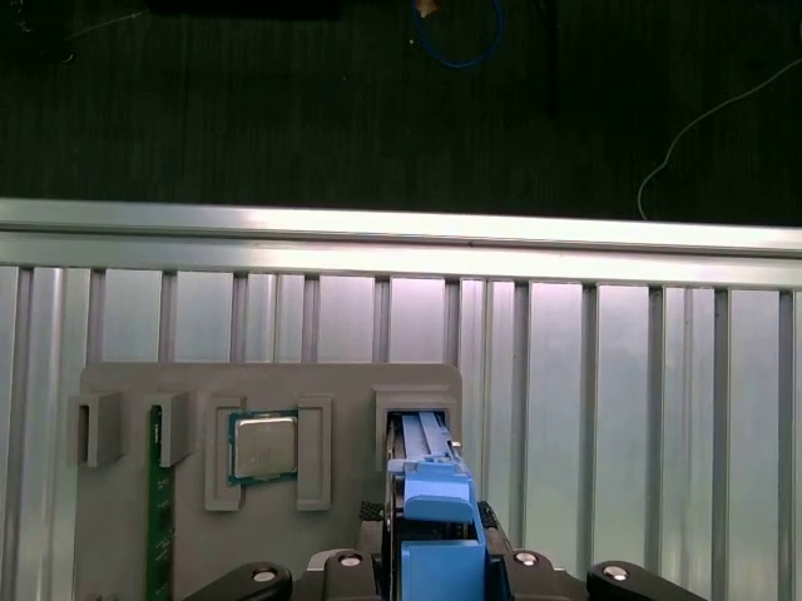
Do you know how wide the processor chip is? Roughly is fine. -> Approx. 3cm.
